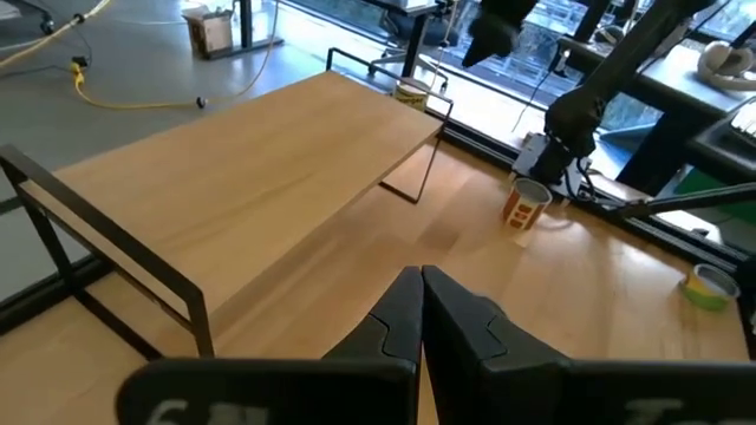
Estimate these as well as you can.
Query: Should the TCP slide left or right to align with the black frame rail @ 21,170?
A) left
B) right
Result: A
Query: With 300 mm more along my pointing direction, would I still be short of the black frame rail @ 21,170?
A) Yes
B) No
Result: B
